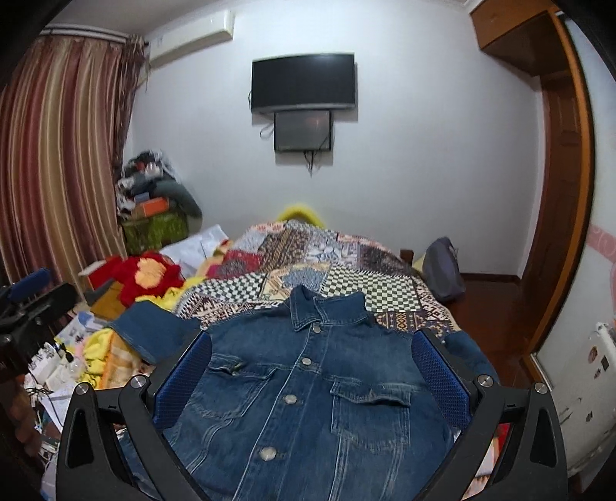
**Question:** Is the surface at <419, 279> nearer the camera than the surface at <177, 145>, or is it the reverse?
**Answer:** The surface at <419, 279>.

**Question:** Is the surface at <278, 457> nearer the camera than the surface at <288, 107>, or is it the reverse?
**Answer:** The surface at <278, 457>.

**Question:** Is it more than 10ft from the camera to the surface at <271, 90>?
**Answer:** Nope.

**Question:** Depth to the surface at <495, 311>, please.
**Answer:** Maybe 4ft.

**Question:** Depth reading at the surface at <389, 99>?
**Answer:** Roughly 4ft.

**Question:** Taking depth into account, what's the distance between the surface at <271, 90> and the surface at <495, 311>?
**Answer:** roughly 8ft

**Question:** Calculate the distance from the surface at <419, 279> to the surface at <389, 99>.
**Answer:** That's roughly 4ft.

